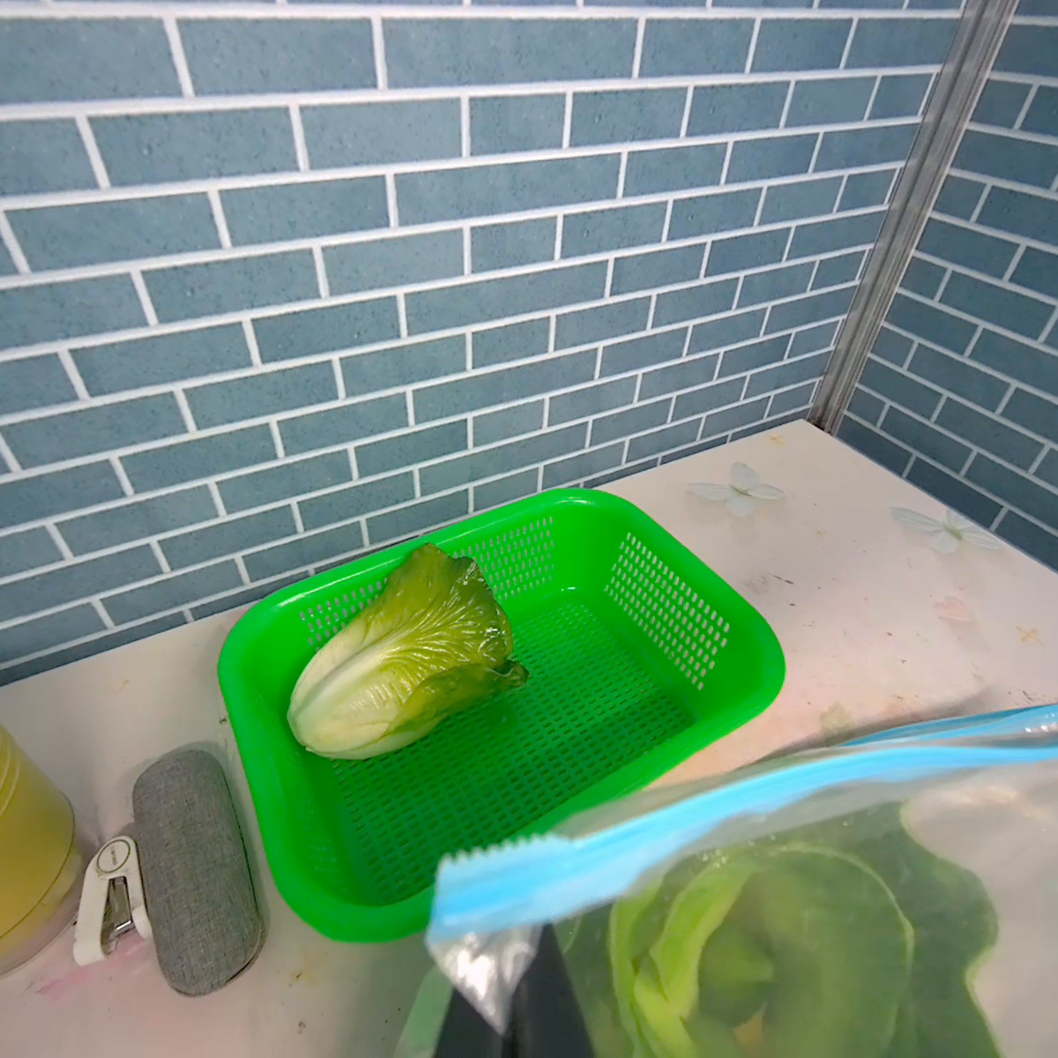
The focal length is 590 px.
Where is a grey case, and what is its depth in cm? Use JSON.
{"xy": [197, 875], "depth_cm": 38.1}
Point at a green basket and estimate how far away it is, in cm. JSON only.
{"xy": [649, 651], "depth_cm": 52.7}
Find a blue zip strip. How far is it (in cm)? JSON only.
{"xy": [514, 890], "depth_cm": 7.6}
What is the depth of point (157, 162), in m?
0.376
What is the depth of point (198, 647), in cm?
55.6
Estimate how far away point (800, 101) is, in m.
0.573
